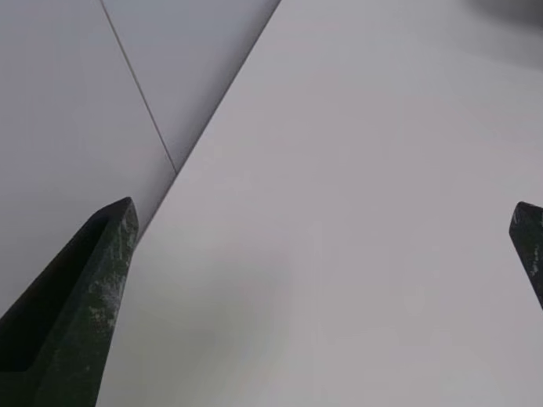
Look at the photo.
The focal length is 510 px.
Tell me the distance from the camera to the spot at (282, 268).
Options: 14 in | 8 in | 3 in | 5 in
14 in

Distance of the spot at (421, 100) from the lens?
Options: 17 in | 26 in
17 in

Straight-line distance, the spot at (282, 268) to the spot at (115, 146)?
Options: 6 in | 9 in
6 in

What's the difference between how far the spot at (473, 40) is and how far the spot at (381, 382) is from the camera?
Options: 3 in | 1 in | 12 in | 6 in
6 in

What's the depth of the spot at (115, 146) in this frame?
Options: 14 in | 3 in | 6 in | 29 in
14 in

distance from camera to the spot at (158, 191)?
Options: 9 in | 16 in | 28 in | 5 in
16 in

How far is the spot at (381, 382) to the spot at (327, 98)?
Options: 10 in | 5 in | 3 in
10 in

